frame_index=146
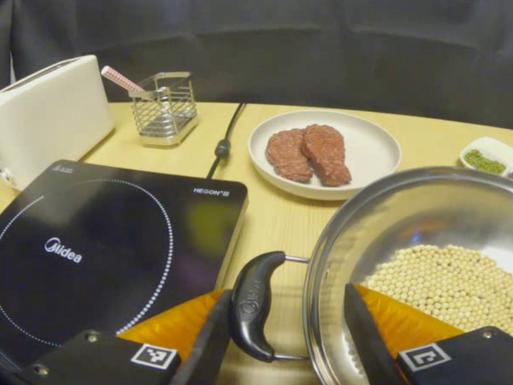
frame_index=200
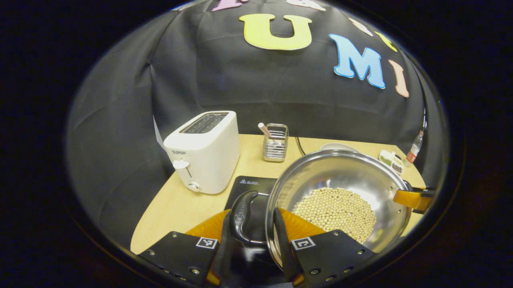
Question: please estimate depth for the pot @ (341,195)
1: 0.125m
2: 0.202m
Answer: 2

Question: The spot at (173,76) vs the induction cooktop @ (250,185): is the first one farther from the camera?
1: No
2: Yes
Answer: 2

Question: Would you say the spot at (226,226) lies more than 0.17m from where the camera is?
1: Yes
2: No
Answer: 2

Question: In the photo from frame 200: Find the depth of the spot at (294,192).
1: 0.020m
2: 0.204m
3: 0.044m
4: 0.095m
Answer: 2

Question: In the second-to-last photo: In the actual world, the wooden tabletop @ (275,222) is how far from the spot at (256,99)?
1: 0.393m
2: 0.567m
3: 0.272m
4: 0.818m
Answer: 1

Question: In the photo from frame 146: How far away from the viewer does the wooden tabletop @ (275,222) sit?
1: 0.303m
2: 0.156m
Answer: 1

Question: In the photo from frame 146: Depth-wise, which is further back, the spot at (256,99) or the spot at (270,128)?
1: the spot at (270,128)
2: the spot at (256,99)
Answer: 2

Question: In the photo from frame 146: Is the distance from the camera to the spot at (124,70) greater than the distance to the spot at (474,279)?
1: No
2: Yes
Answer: 2

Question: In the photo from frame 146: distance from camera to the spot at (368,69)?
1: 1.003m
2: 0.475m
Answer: 2

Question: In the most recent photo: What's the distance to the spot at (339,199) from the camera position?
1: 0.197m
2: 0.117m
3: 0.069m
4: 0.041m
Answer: 1

